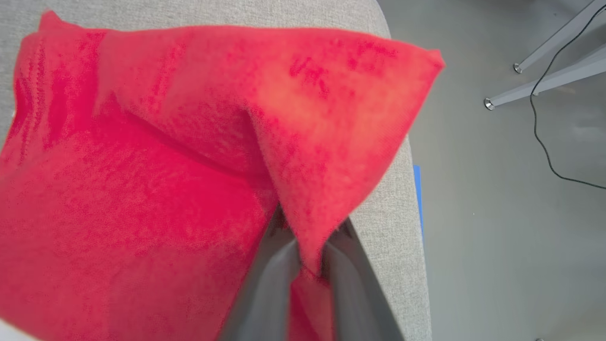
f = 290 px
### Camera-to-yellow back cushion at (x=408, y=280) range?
No yellow back cushion in this image

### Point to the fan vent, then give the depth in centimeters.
Not in the image

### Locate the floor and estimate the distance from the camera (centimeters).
(x=513, y=220), 85.5 cm

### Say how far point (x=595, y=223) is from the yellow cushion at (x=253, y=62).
Not visible

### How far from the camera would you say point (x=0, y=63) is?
16.3 cm

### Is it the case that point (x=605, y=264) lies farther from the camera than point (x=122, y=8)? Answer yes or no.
Yes

